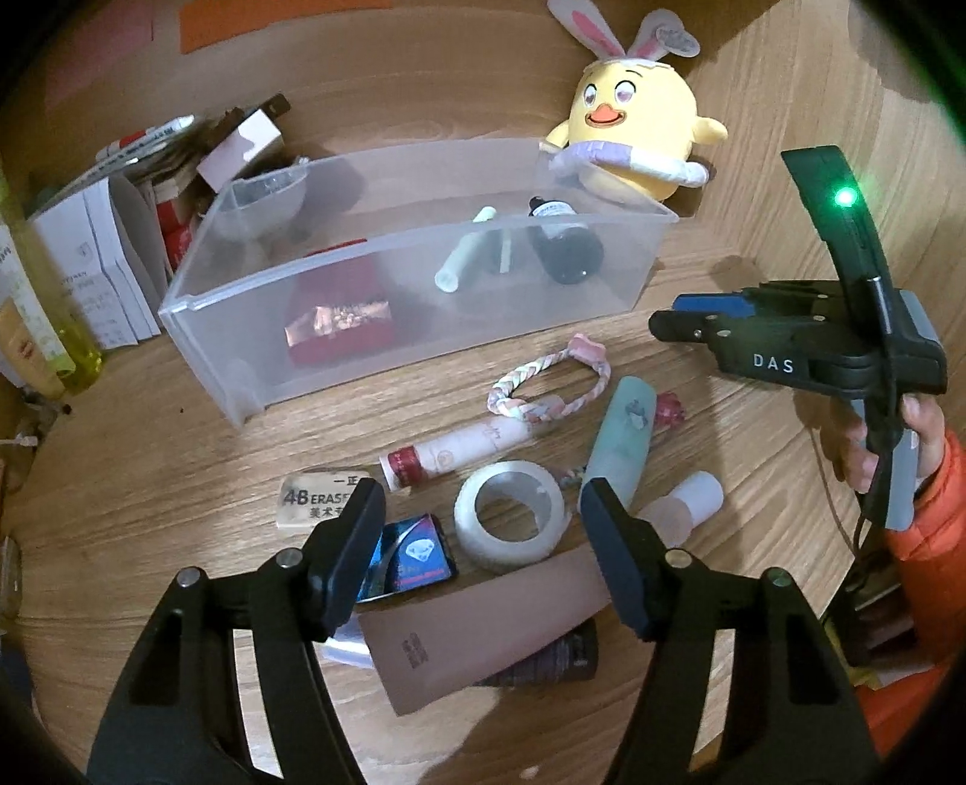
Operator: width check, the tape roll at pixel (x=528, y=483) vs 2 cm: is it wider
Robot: yes
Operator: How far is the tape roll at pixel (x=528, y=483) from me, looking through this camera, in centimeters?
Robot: It's 13.0 cm away.
